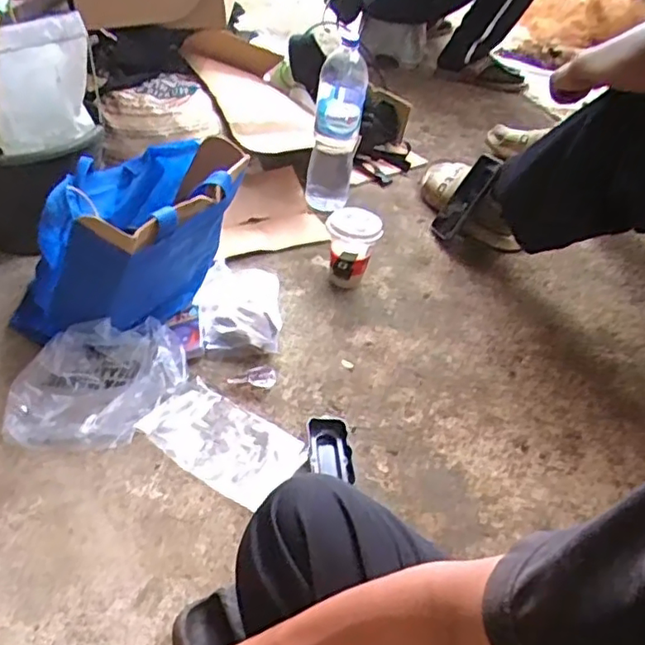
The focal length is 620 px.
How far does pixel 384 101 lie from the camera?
1495 mm

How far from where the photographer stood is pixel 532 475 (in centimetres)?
79.8

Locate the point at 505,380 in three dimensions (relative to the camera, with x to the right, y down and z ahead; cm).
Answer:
(27.2, 8.7, 92.1)

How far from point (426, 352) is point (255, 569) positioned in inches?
20.97

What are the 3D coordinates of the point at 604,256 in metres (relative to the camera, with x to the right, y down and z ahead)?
(0.521, -0.121, 1.143)

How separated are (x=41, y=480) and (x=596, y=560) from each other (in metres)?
0.621

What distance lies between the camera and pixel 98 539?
2.195ft

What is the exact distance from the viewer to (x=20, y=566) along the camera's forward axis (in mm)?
640

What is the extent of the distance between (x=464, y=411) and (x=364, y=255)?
303 millimetres

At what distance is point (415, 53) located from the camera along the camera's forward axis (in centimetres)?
202.1

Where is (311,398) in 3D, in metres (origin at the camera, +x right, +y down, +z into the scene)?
(-0.015, 0.104, 0.854)

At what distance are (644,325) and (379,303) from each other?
447 millimetres

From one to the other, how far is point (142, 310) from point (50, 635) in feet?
1.252

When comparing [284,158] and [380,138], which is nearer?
[284,158]

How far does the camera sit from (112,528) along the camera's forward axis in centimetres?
67.9

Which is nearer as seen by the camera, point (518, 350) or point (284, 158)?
point (518, 350)

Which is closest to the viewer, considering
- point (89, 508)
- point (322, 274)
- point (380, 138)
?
point (89, 508)

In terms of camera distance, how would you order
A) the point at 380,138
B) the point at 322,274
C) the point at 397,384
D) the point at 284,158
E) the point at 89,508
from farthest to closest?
the point at 380,138
the point at 284,158
the point at 322,274
the point at 397,384
the point at 89,508

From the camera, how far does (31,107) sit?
91.7 centimetres

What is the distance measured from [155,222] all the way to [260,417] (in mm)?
284

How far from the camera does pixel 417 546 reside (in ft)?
1.571

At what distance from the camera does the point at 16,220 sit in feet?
3.133

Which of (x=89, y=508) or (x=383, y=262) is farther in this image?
(x=383, y=262)
